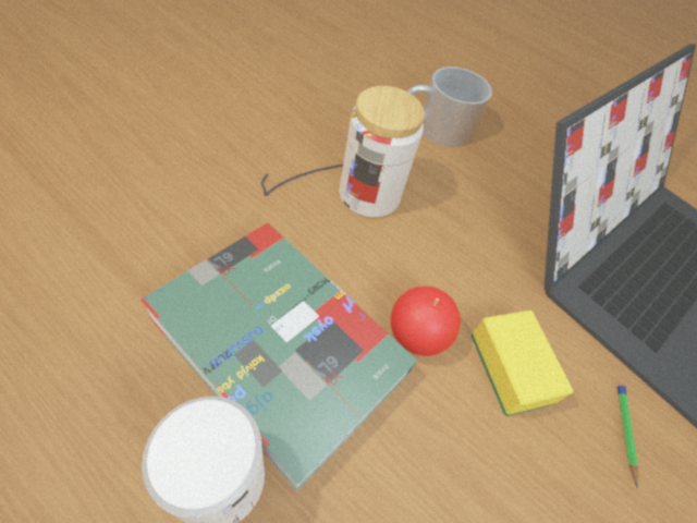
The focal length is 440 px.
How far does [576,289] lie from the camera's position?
1.762 ft

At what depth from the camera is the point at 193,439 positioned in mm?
294

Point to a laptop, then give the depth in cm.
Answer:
(657, 254), 59.1 cm

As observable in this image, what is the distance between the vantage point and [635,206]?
2.057 feet

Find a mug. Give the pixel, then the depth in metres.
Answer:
(449, 112), 0.636 metres

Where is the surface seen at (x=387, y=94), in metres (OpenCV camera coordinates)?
(0.043, -0.188, 0.493)

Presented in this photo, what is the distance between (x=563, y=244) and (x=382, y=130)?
25.2cm

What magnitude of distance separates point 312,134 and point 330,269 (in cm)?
24.1

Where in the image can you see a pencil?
(628, 433)

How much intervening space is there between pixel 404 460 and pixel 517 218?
37.0 cm

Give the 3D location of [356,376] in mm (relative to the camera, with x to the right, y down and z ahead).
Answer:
(8, 107, 411)

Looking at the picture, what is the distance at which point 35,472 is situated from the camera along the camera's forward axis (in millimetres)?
367

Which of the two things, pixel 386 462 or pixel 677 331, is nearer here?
pixel 386 462

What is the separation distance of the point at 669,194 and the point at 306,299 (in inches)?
23.85

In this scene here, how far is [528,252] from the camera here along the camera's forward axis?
57.8 cm

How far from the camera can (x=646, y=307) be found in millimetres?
534

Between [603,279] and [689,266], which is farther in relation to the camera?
[689,266]

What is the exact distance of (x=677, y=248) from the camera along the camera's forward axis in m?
0.604

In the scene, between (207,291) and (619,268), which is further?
(619,268)

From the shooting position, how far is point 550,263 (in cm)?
50.9

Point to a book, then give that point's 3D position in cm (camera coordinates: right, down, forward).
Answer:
(281,347), at (-6.3, 8.1, 41.8)
